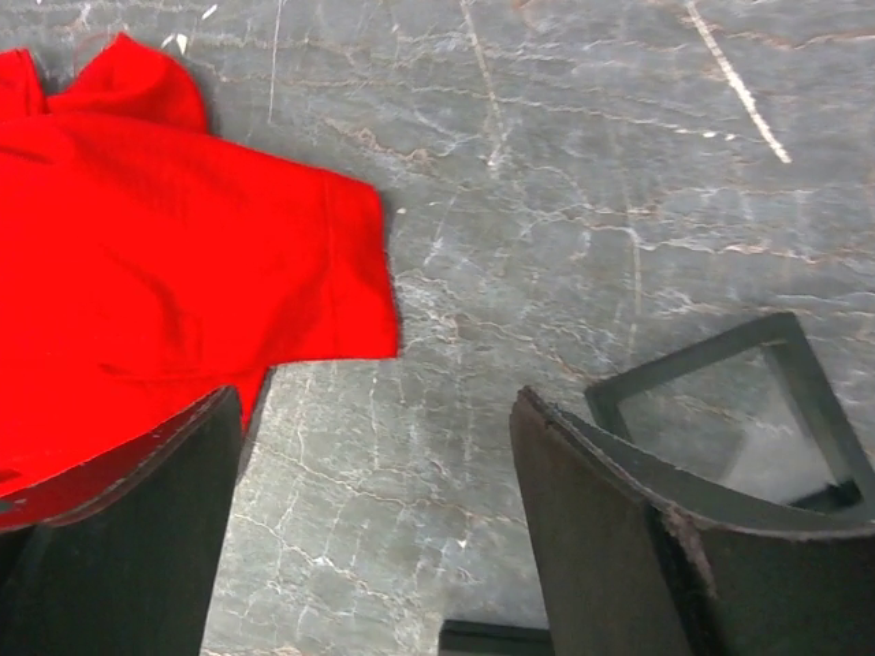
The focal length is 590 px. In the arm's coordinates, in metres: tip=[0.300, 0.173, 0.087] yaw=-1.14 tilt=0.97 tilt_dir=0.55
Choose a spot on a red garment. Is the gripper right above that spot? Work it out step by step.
Red garment: pixel (75, 263)
Going straight down, the gripper lands at: (412, 387)
Gap right in the image ≈ -0.111 m
Gap up in the image ≈ 0.044 m
Image right, in the arm's axes = (cos(yaw), sin(yaw)) = (cos(-1.14), sin(-1.14)) = (0.418, -0.909)
Image up, in the arm's axes = (-sin(yaw), cos(yaw)) = (0.909, 0.418)
Move = gap right × image right + gap up × image up = -0.111 × (0.418, -0.909) + 0.044 × (0.909, 0.418) = (-0.006, 0.119) m
New position = tip + move = (0.300, 0.173) + (-0.006, 0.119) = (0.294, 0.292) m
Distance to move = √((-0.006)² + 0.119²) = 0.119 m
Lined up (within 0.02 m)? 0.119 ≥ 0.02, so no
